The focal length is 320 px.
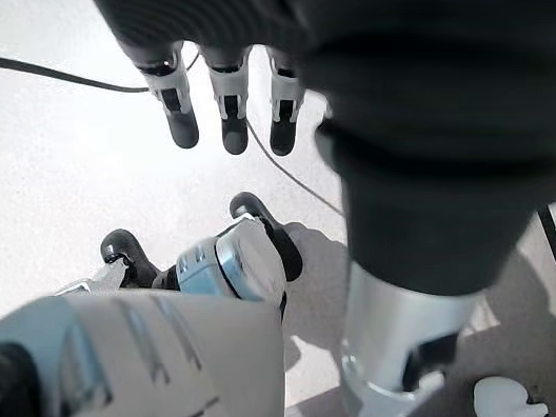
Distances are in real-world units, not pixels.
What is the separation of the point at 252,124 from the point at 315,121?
4.50 inches

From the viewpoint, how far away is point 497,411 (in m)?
0.58

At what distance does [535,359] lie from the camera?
610mm

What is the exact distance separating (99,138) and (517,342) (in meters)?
0.87

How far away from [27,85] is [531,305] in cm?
102.3

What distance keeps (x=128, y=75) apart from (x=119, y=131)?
0.10 meters

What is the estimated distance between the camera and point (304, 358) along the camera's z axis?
25.66 inches

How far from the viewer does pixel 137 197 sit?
0.63 metres

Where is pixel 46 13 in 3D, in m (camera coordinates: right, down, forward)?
(-0.434, -0.363, 0.614)

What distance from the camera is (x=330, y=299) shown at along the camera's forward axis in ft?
2.09

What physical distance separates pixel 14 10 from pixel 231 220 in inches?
22.44

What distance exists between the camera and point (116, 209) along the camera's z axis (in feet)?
2.09

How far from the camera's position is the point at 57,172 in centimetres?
63.7

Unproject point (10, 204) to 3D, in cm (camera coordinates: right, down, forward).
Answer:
(-56.3, -0.8, 64.8)

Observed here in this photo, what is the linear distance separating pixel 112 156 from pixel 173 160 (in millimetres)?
124

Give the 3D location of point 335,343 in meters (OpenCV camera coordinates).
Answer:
(0.114, 0.273, 0.645)

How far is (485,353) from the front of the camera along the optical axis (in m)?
0.62

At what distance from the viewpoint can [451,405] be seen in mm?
636
